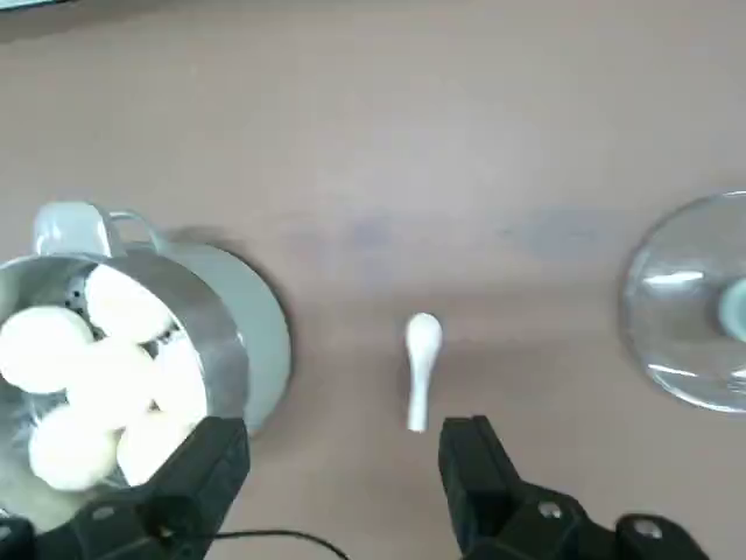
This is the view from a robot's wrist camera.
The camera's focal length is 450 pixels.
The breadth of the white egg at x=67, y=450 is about 7 cm.
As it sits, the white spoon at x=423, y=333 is 2 cm tall.
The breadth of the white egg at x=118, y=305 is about 7 cm.
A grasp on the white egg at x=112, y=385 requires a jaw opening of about 7 cm.
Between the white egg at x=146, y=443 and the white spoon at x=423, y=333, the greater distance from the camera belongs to the white spoon.
